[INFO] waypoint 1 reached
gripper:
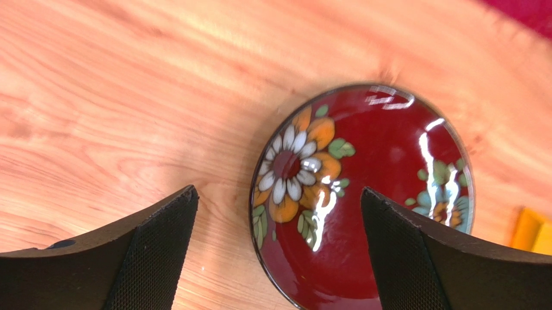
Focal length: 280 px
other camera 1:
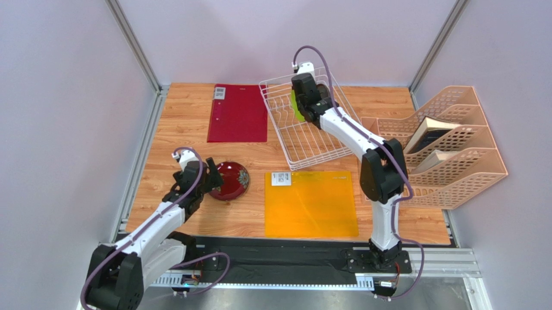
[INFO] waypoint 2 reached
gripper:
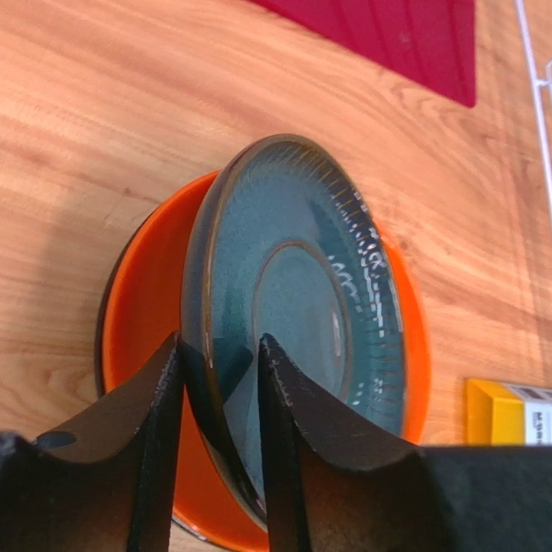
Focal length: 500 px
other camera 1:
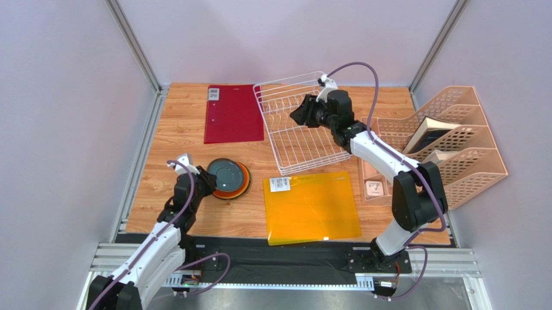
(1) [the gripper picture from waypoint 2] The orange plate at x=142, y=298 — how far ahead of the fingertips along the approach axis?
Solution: About 2.5 cm
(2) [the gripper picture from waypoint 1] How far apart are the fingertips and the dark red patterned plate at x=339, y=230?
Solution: About 6.7 cm
